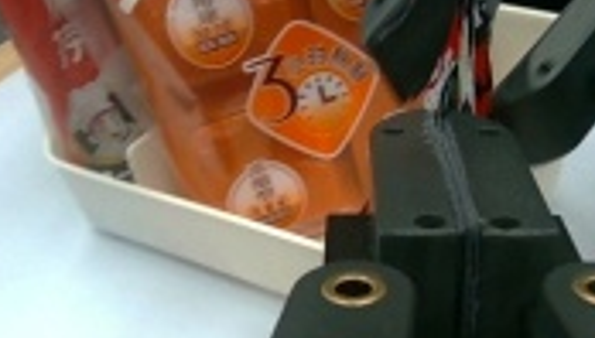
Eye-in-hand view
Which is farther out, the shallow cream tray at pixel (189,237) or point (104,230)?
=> Point (104,230).
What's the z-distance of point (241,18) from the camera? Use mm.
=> ~310mm.
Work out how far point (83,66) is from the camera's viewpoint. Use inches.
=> ~13in.
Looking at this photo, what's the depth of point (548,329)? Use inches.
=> ~3in.
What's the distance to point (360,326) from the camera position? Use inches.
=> ~3in.
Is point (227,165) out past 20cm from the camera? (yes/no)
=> Yes.
